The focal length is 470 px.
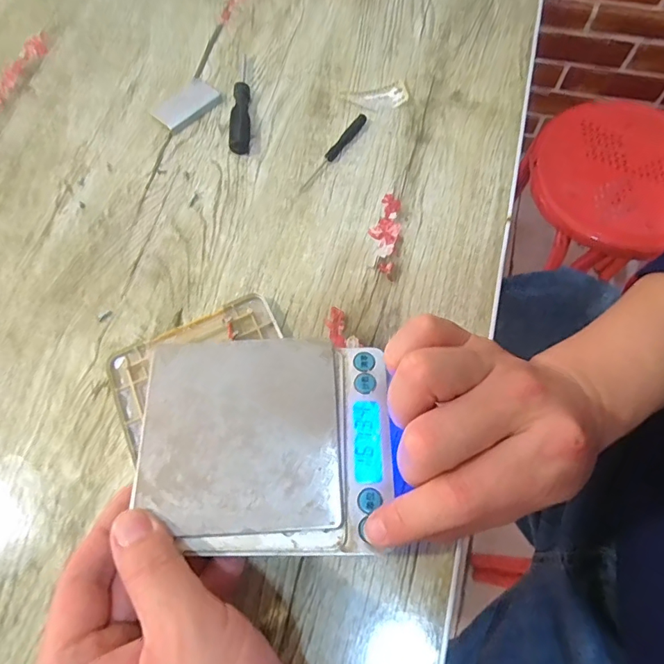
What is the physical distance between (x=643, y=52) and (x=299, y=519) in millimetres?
1233

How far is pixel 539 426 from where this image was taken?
193 millimetres

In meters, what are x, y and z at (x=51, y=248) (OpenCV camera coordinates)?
(-0.196, -0.059, 0.331)

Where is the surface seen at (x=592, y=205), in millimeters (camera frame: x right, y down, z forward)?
(387, -188, 703)

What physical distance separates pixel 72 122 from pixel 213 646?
38.3 centimetres

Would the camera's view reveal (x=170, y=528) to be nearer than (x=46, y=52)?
Yes

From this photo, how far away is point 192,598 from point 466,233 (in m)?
0.264

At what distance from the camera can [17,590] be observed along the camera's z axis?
0.250 m

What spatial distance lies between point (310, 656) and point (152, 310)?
8.61 inches

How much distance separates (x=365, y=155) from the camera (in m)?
0.351

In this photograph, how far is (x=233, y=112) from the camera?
1.174 feet

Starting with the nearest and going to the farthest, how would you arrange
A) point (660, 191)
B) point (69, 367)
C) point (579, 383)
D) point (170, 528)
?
1. point (170, 528)
2. point (579, 383)
3. point (69, 367)
4. point (660, 191)

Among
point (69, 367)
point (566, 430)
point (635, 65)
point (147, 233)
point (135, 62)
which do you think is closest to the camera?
point (566, 430)

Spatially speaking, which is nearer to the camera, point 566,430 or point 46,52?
point 566,430

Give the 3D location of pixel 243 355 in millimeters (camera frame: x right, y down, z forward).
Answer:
(-48, 13, 257)

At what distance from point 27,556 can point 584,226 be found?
0.729 m

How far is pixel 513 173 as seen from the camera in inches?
13.31

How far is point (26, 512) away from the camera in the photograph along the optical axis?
265 millimetres

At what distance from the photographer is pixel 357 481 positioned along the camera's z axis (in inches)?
9.03

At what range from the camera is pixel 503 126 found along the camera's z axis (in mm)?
356

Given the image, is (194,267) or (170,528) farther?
(194,267)

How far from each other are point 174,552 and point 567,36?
121.7cm

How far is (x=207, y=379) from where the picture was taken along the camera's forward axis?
0.252 m
